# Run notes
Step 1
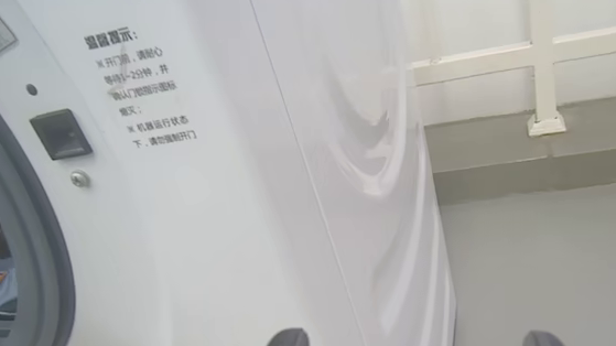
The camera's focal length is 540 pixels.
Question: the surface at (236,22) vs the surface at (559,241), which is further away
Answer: Given the surface at (236,22) and the surface at (559,241), the farther one from the lens is the surface at (559,241).

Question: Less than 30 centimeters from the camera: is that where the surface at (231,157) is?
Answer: yes

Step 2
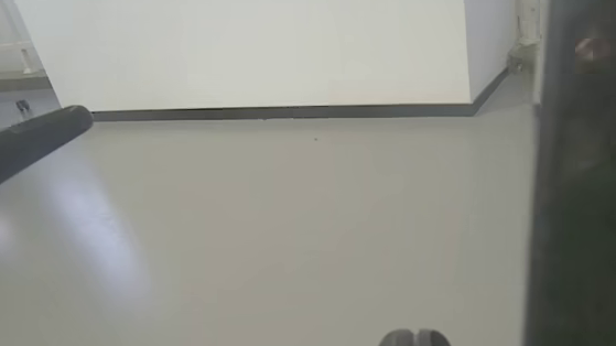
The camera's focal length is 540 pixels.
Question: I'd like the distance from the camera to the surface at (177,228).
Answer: From where the picture was taken, the surface at (177,228) is about 133.2 centimeters away.

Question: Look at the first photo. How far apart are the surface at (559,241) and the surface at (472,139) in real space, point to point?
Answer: The estimated distance from the surface at (472,139) to the surface at (559,241) is 29.6 centimeters.

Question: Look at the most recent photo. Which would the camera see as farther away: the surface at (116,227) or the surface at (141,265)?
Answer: Of the surface at (116,227) and the surface at (141,265), the more distant from the viewpoint is the surface at (116,227).

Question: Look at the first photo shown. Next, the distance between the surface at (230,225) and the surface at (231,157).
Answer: Measured in 3D, the distance from the surface at (230,225) to the surface at (231,157) is 3.4 centimeters.

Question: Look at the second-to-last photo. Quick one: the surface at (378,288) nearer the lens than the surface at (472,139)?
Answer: yes

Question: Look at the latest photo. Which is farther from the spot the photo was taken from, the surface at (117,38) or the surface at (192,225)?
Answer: Comparing the surface at (192,225) and the surface at (117,38), the more distant object is the surface at (117,38).

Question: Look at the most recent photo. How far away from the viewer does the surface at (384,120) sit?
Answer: The surface at (384,120) is at a depth of 191.4 centimeters.

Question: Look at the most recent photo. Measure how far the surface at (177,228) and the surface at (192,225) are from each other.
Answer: The direct distance between the surface at (177,228) and the surface at (192,225) works out to 3.3 centimeters.

